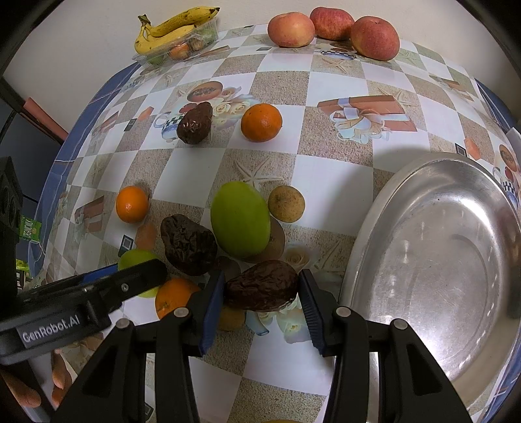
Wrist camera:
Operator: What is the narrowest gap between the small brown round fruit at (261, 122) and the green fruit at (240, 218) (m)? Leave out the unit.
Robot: 0.05
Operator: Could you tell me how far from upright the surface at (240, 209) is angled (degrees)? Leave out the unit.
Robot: 75
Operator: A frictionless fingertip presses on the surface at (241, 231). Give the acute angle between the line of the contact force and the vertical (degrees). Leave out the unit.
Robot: 27
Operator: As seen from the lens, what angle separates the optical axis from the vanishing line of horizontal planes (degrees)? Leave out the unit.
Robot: 68
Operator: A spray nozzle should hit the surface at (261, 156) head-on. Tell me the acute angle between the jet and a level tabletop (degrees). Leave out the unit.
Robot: 90
